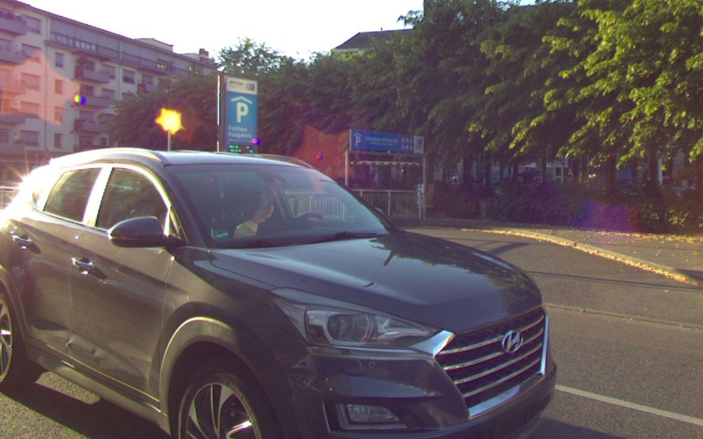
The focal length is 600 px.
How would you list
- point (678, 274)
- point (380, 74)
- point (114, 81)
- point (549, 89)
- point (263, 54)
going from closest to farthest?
point (678, 274)
point (549, 89)
point (380, 74)
point (263, 54)
point (114, 81)

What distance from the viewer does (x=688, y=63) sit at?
1333 cm

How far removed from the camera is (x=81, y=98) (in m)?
66.0

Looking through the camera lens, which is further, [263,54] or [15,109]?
[15,109]

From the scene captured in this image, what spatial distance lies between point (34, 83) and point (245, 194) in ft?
219

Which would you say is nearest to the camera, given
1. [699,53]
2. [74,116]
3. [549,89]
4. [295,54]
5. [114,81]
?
[699,53]

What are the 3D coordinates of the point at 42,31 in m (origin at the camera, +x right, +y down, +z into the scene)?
(-31.62, -18.86, 62.03)

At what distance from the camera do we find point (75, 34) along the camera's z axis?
66.1m

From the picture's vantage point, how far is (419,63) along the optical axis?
20.2 m

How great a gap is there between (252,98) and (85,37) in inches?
2396

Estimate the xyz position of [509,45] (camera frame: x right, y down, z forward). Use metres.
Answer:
(5.12, -5.47, 18.74)

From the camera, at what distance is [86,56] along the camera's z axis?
216ft

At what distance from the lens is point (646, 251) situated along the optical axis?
11704 millimetres

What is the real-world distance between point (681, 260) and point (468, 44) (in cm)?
1351

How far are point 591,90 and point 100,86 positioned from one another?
66111 millimetres

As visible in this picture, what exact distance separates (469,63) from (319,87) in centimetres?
1034

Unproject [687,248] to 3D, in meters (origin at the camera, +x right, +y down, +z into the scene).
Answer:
(6.89, 0.58, 12.04)

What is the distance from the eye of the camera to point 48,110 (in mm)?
63359

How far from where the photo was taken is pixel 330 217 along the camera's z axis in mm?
4282

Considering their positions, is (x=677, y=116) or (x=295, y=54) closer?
(x=677, y=116)

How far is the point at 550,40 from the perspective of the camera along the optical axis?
54.2ft

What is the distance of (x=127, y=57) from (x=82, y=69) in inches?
336

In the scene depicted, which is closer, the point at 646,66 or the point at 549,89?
the point at 646,66
